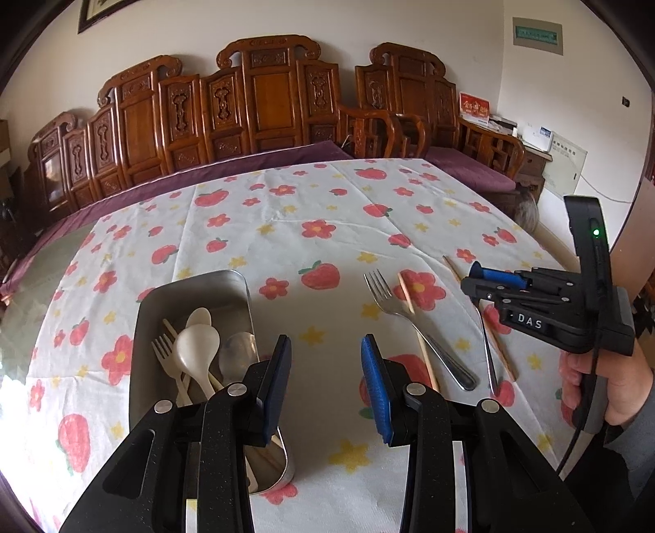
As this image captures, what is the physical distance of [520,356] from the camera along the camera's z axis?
0.730ft

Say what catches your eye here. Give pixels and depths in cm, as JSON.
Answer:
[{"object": "steel tray", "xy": [193, 293], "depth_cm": 24.5}]

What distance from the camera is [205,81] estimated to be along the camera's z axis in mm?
831

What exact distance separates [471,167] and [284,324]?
1.175 metres

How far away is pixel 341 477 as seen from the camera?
6.10 inches

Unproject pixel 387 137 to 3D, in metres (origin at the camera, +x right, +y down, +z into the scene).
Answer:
(0.227, -0.529, 0.821)

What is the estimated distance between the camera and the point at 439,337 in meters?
0.251

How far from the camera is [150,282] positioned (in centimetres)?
30.8

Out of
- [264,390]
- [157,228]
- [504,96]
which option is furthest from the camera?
[504,96]

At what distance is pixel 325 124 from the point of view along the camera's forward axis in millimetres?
1114

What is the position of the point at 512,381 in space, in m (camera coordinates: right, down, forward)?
(0.202, 0.112, 0.202)

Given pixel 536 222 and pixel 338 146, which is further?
pixel 536 222

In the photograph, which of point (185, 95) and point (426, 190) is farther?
point (185, 95)

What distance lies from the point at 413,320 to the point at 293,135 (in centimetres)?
116.1

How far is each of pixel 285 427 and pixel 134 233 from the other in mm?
480

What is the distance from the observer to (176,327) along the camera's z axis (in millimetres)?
248

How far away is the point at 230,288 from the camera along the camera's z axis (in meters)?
0.254

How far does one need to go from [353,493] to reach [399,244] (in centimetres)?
32.7
